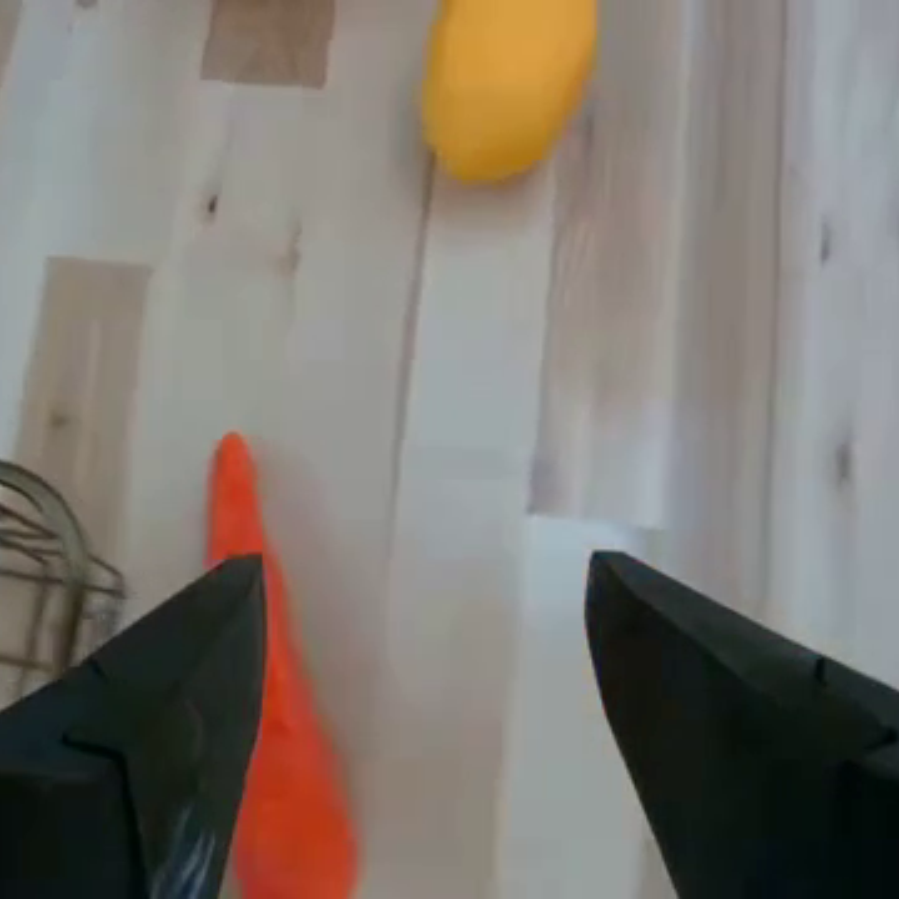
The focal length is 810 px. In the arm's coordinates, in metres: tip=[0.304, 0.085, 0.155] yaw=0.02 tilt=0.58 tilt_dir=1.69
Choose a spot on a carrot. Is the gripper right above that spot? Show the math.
Carrot: pixel (295, 850)
Spot straight below the gripper: (417, 618)
Error right in the image ≈ -0.034 m
Error up in the image ≈ -0.064 m
Image right, in the arm's axes = (cos(yaw), sin(yaw)) = (cos(0.02), sin(0.02)) = (1.000, 0.020)
Image up, in the arm's axes = (-sin(yaw), cos(yaw)) = (-0.020, 1.000)
Move = error right × image right + error up × image up = -0.034 × (1.000, 0.020) + (-0.064) × (-0.020, 1.000) = (-0.033, -0.065) m
Goal = tip + move = (0.304, 0.085) + (-0.033, -0.065) = (0.271, 0.020) m
Distance to move = √((-0.033)² + (-0.065)²) = 0.073 m
Lined up (within 0.02 m)? 0.073 ≥ 0.02, so no
